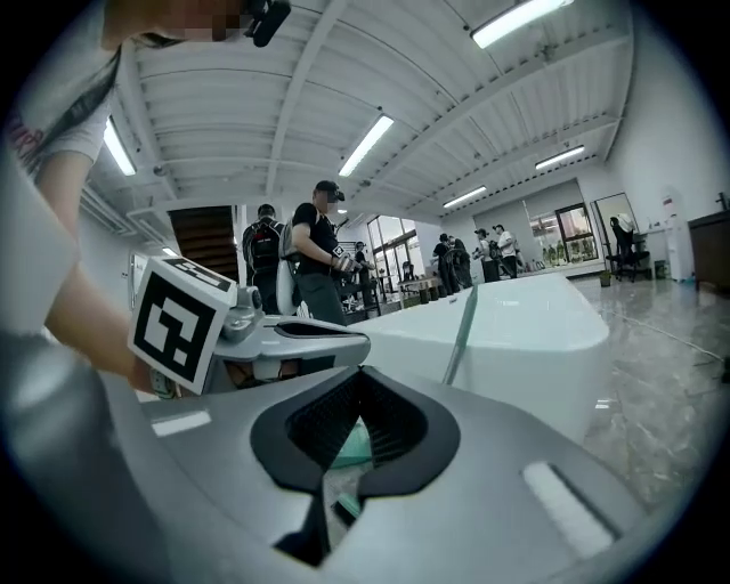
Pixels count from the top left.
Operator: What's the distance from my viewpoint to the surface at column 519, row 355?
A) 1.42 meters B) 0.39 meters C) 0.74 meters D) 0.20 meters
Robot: D
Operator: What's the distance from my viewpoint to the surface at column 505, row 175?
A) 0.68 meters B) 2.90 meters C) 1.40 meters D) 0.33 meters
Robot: B
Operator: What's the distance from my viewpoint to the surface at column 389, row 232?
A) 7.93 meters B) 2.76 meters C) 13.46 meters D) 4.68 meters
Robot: D
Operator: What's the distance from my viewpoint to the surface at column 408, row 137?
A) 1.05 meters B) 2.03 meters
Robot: B
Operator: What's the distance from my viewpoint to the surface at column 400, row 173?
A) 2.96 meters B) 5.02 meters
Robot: A
